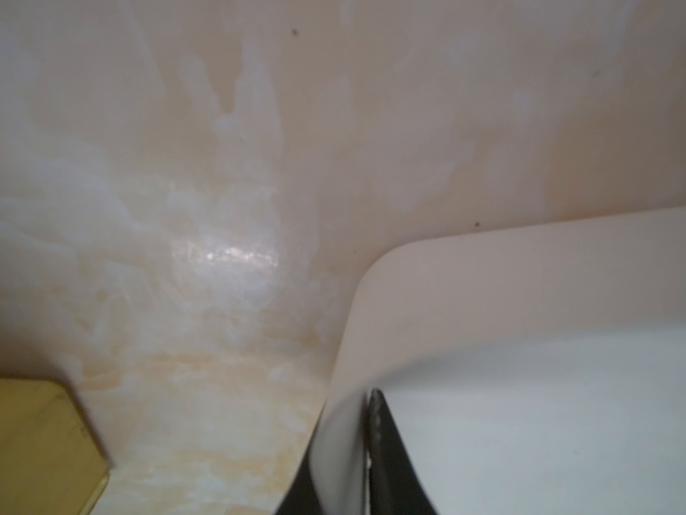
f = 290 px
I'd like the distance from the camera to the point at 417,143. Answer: 0.063 m.
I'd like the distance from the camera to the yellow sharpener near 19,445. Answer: 0.091 m.
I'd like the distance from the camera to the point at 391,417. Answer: 0.071 m.
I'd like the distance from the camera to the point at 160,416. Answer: 0.113 m.
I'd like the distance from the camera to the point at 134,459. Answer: 0.126 m.
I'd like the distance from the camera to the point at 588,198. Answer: 0.067 m.
